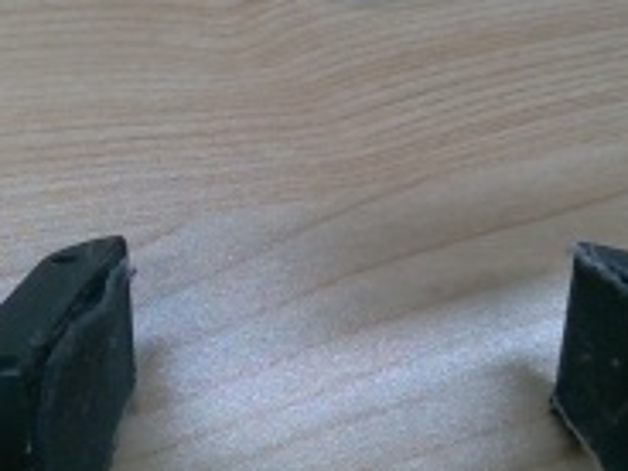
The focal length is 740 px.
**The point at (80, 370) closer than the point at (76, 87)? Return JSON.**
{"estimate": true}

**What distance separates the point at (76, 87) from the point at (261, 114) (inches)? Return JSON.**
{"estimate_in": 1.4}

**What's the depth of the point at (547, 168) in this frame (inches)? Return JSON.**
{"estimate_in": 5.1}

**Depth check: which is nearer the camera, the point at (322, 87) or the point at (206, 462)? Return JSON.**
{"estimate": "point at (206, 462)"}

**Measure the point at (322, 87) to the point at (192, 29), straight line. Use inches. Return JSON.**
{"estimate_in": 1.1}

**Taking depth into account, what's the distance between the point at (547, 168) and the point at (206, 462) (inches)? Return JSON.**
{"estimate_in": 3.0}

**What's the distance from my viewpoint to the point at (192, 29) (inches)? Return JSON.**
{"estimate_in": 5.6}

